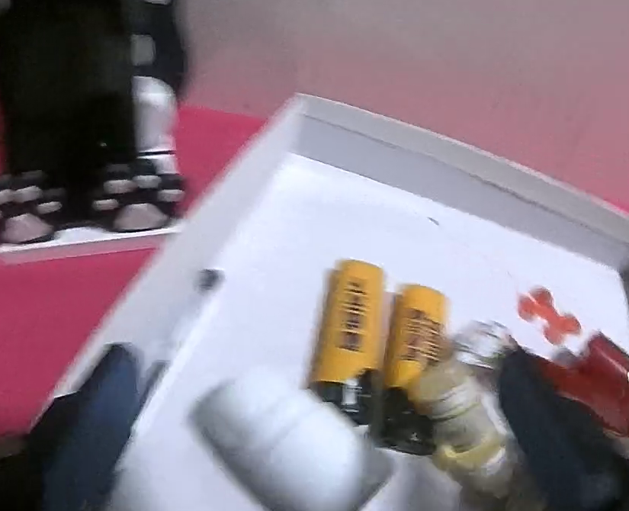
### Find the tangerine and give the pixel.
Can't see any tangerine

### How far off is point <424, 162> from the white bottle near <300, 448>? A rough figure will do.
About 0.19 m

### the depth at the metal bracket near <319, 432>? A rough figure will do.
No metal bracket in this image

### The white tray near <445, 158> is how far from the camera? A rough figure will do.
About 0.26 m

